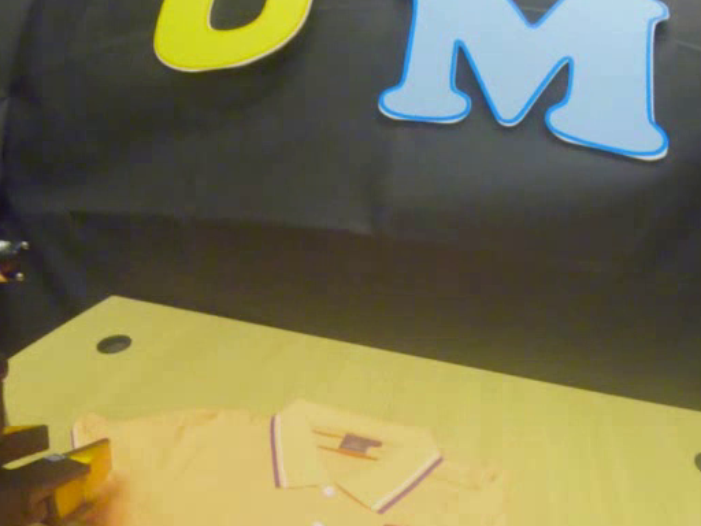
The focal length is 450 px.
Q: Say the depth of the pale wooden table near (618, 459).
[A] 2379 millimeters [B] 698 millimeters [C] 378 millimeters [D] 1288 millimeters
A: [C]
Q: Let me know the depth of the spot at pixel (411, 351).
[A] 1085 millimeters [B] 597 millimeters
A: [B]
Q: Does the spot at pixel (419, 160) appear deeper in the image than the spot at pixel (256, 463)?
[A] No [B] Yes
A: [B]
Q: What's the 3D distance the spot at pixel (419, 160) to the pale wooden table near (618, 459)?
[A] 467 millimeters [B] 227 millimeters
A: [A]
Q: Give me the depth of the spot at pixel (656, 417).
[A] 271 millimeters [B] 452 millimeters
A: [B]
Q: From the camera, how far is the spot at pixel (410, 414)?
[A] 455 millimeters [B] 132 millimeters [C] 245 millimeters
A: [A]
